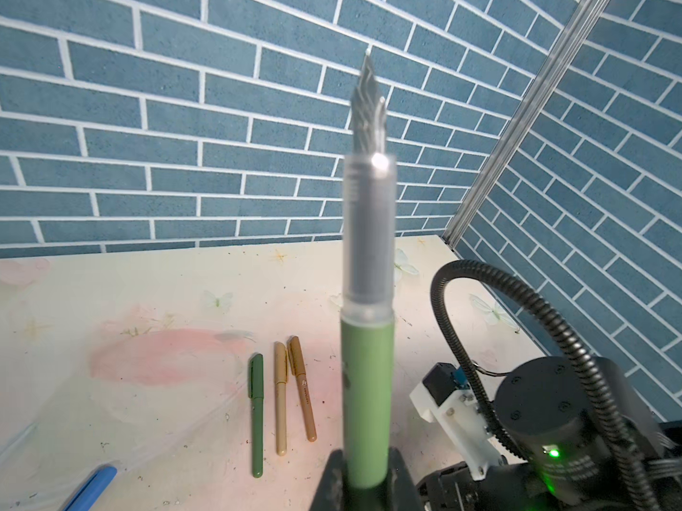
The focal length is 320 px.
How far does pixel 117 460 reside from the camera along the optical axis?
31.8cm

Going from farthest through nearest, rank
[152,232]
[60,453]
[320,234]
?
[320,234]
[152,232]
[60,453]

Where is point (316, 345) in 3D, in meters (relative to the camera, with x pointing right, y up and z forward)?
(-0.036, -0.130, 0.482)

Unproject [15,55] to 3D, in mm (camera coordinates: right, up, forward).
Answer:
(-305, 177, 340)

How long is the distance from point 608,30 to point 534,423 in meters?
0.747

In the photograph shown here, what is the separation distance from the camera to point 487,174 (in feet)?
2.563

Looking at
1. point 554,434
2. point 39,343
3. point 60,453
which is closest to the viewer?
point 554,434

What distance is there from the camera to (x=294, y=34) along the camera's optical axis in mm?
427

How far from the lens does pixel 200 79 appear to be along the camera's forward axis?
0.416m

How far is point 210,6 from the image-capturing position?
1.238ft

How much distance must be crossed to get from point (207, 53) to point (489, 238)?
2.297 ft

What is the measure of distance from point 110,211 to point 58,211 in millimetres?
52

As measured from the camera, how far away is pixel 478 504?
7.92 inches

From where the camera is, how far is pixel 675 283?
51.0cm

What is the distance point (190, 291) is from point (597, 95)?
796 mm

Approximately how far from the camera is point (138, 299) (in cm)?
45.4

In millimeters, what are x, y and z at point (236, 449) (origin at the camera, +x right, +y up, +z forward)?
(-115, -202, 351)

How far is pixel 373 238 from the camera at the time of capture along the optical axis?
0.061m

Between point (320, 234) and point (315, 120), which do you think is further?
point (320, 234)

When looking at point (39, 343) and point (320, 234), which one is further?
point (320, 234)

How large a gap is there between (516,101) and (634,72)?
194 millimetres

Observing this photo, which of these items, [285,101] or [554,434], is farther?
[285,101]

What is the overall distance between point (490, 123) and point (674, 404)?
60.7 cm
